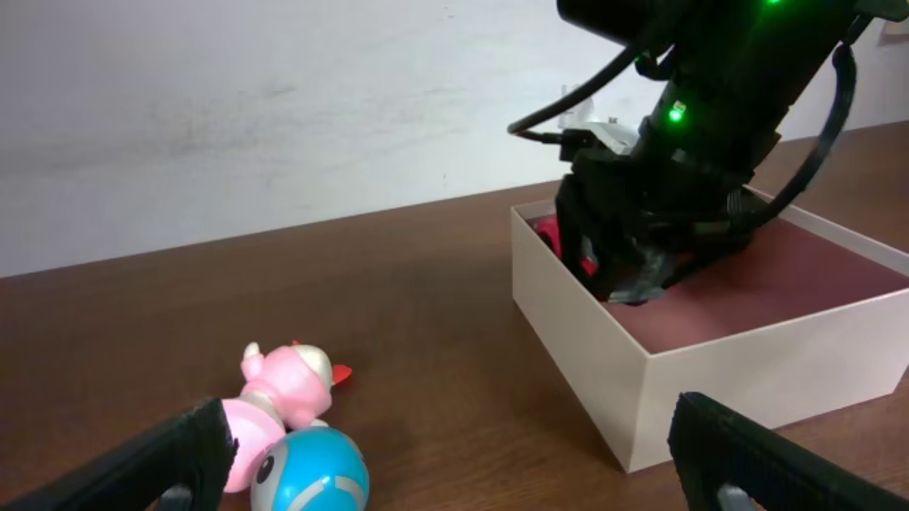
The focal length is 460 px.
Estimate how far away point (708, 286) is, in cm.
40.5
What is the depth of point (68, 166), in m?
0.522
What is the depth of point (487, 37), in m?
0.562
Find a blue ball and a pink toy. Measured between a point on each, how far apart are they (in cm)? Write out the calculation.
Blue ball: at (310, 476), depth: about 22.0 cm
Pink toy: at (291, 376), depth: about 30.4 cm
Offset in the image plane: about 4.6 cm
Depth offset = 30.4 - 22.0 = 8.4 cm
Total distance = sqrt(offset in the image plane^2 + depth offset^2) = sqrt(4.6^2 + 8.4^2) = 9.6 cm
